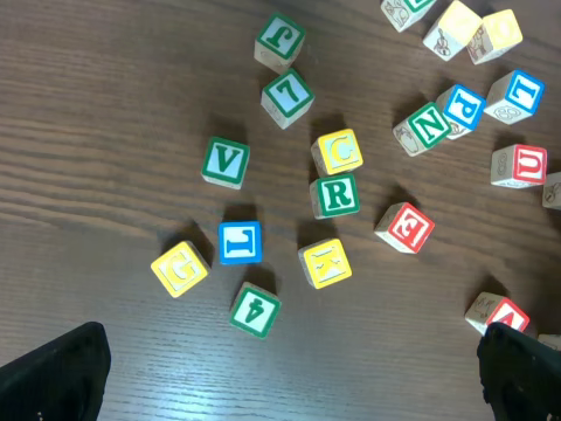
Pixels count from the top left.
Query: how wide would u say the cube at pixel [179, 268] is
I need it in millimetres.
Result: 33 mm
Query: Tell me the distance from the viewpoint to the cube at pixel [179, 268]. I need it in millimetres.
Result: 271 mm
